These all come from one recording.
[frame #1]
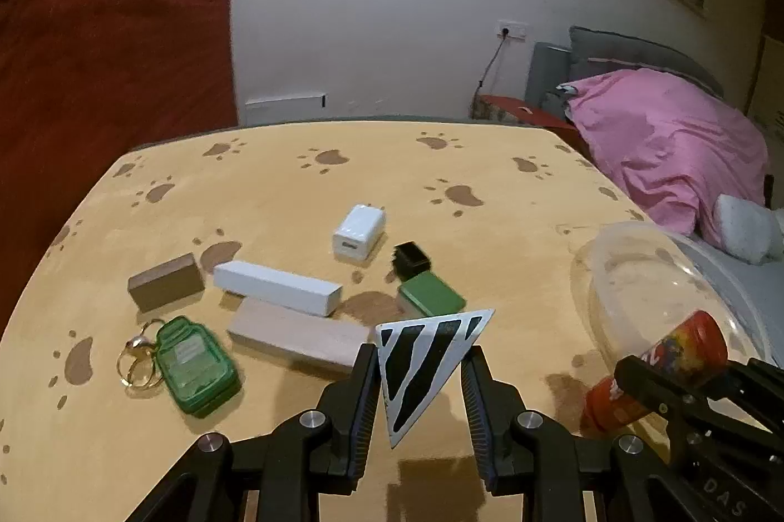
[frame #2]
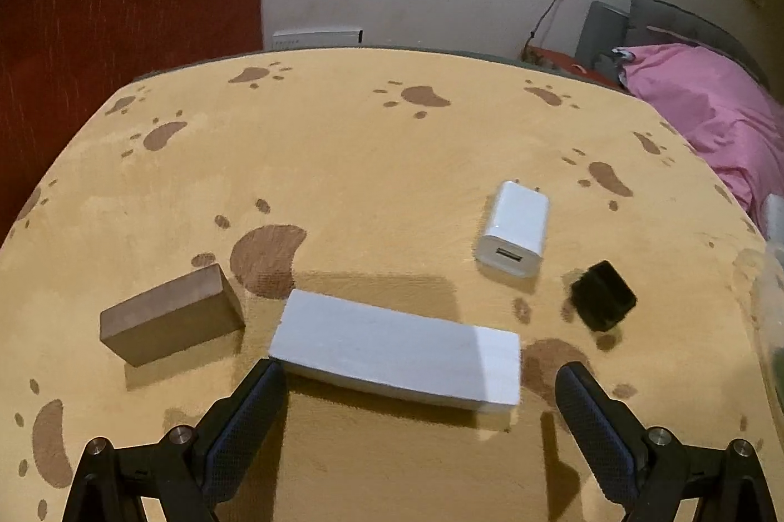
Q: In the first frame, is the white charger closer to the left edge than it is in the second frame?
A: yes
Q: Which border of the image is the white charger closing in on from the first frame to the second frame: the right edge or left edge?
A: right edge
